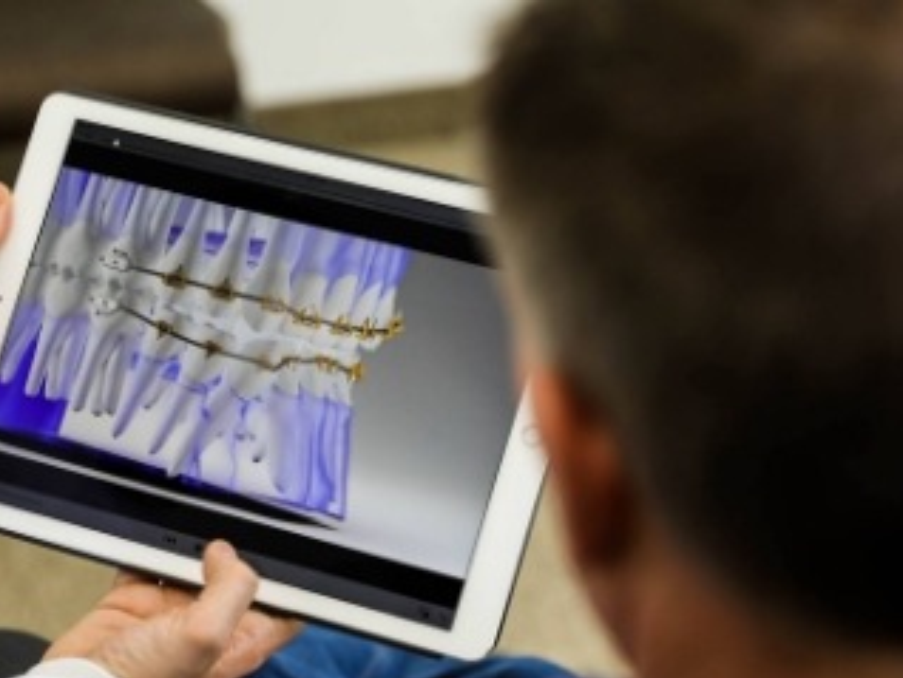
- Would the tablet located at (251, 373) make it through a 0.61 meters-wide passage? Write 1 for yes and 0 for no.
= 1
